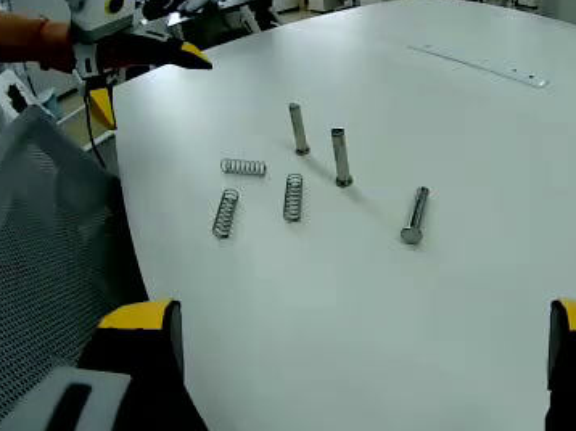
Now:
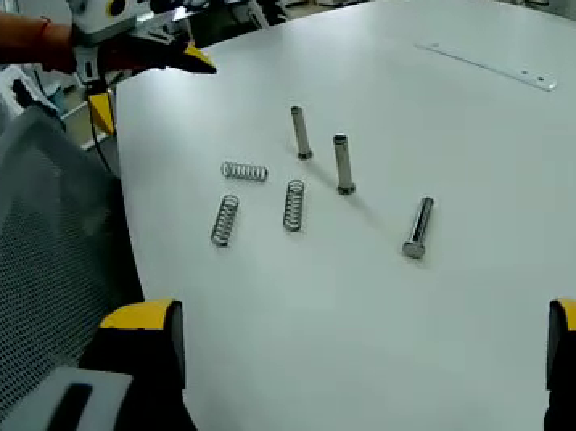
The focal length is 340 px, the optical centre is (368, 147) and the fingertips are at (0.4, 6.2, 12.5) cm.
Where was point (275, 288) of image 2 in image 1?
[277, 278]
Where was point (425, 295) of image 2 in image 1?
[423, 287]
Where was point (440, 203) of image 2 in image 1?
[436, 192]
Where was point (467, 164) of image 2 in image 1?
[461, 158]
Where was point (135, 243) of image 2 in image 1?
[136, 239]
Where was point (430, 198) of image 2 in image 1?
[425, 188]
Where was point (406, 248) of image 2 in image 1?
[404, 234]
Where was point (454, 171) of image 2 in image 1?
[449, 164]
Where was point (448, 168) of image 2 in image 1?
[442, 161]
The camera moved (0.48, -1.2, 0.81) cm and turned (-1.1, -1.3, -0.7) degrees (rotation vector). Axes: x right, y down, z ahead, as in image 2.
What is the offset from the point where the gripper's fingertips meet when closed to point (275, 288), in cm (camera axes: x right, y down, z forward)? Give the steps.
Same point in image 1: (277, 278)
Lens distortion: too large to triangulate
Depth by eye ~ 23.0 cm
Right of the camera ~ -6.8 cm
Down from the camera ~ 10.4 cm
Offset = (right, down, depth) - fingertips = (-6.8, 10.4, 23.0) - (0.4, 6.2, 12.5) = (-7.2, 4.2, 10.5) cm
Between the fingers? no
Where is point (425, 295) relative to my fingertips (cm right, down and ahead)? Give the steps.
Same point in image 1: (423, 287)
Lens distortion: too large to triangulate
Depth by eye ~ 22.0 cm
Right of the camera ~ 4.0 cm
Down from the camera ~ 10.3 cm
Offset = (right, down, depth) - fingertips = (4.0, 10.3, 22.0) - (0.4, 6.2, 12.5) = (3.6, 4.1, 9.5) cm
Between the fingers? no
